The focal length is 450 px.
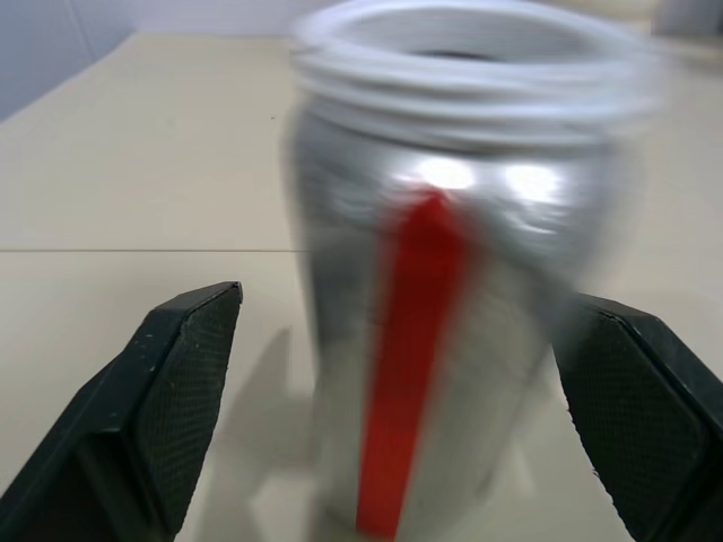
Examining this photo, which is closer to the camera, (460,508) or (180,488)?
(180,488)

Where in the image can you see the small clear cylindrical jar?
(452,293)

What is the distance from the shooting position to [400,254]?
59mm

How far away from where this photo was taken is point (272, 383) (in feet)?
0.42

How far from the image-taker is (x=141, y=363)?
0.210 ft

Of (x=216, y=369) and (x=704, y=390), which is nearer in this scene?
(x=704, y=390)

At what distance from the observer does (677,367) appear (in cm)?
6.5

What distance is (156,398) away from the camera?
2.46 inches

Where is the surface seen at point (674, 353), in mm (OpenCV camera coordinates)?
(49, 13, 68)

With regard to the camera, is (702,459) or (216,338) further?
(216,338)

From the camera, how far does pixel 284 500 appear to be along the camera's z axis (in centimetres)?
11.0

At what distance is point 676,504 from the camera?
0.06m

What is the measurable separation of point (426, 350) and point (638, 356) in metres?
0.03

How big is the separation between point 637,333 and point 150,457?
0.08 meters

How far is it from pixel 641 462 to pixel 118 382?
0.08 meters

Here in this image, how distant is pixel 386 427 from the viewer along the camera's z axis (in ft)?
0.24

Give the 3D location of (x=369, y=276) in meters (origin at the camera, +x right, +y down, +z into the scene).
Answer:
(0.001, 0.000, 0.067)
